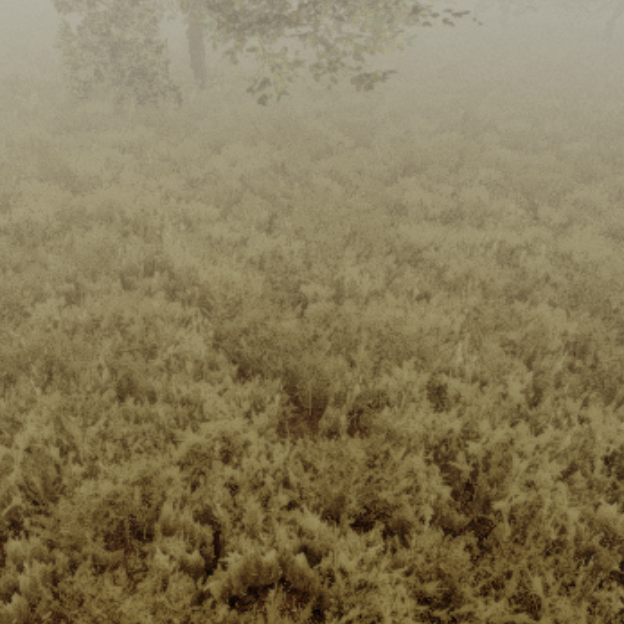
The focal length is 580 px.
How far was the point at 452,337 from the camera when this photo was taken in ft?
19.0

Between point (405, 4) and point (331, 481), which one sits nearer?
point (331, 481)

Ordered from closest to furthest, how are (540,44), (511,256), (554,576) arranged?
(554,576)
(511,256)
(540,44)

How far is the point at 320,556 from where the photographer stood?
3.73m

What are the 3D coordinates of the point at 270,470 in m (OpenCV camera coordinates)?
(-0.31, 1.10, 3.99)

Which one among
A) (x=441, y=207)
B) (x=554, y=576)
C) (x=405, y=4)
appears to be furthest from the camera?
(x=405, y=4)

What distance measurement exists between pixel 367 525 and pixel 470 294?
314cm

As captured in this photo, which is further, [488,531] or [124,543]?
[488,531]

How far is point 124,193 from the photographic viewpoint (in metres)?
7.18

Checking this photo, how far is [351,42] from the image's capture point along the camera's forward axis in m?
9.73

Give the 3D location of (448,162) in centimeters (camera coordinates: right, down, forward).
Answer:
(226, -255, 1017)

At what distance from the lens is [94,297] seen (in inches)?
226

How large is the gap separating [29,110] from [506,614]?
11.6m

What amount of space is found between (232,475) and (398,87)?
45.3 ft

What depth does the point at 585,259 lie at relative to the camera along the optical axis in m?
7.21

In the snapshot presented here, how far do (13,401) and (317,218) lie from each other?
186 inches

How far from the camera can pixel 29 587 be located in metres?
3.24

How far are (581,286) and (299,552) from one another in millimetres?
4907

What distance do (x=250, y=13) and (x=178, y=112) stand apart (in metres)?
2.51

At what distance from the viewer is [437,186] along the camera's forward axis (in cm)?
948

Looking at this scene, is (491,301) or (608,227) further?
(608,227)

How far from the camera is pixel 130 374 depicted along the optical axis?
15.6ft
